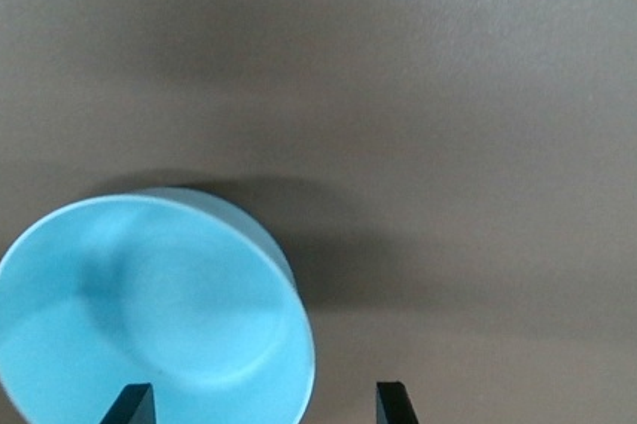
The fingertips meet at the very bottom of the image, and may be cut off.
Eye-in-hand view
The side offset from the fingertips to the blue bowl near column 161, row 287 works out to 2.0 inches left.
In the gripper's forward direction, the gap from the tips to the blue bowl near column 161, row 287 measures 3.5 inches.
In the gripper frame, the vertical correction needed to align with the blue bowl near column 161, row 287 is 0.4 inches up.
